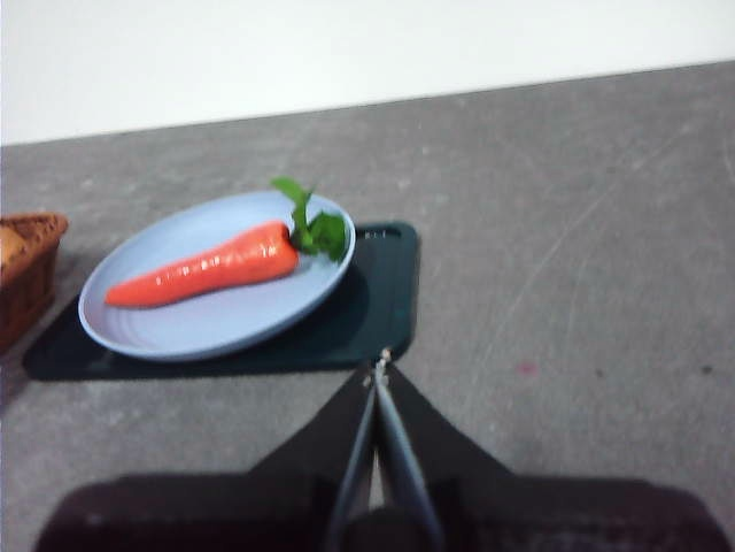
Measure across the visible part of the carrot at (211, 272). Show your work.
Physical size ≈ 12.5 cm
Edge pixels: (125, 306), (289, 243)
Size in the image = √((289 − 125)² + (306 − 243)²) = 176 px
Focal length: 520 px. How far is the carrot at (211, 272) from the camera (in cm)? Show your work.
Depth = focal length × physical size ÷ size in the image = 520 × 12.5 ÷ 176 = 36.9 cm
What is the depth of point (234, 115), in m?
0.771
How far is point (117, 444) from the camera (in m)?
0.292
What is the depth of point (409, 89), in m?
0.716
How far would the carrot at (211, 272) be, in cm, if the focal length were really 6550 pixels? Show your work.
Depth = focal length × physical size ÷ size in the image = 6550 × 12.5 ÷ 176 = 465.2 cm
